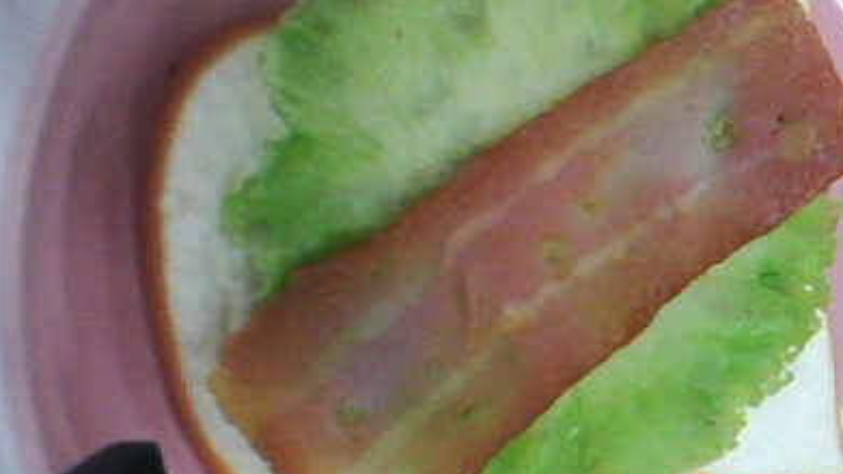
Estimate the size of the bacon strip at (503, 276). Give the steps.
Real size: about 12.6 cm
Endpoints: (275, 465), (811, 24)
Size in pixels = sqrt((811 - 275)^2 + (465 - 24)^2) = 694 px
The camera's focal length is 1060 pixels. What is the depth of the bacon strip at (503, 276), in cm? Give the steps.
Distance = focal length * real size / size in pixels = 1060 * 12.6 / 694 = 19.2 cm
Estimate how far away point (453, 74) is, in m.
0.18
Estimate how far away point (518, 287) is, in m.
0.18
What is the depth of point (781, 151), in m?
0.20
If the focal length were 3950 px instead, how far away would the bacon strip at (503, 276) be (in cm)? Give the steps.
Distance = focal length * real size / size in pixels = 3950 * 12.6 / 694 = 71.7 cm
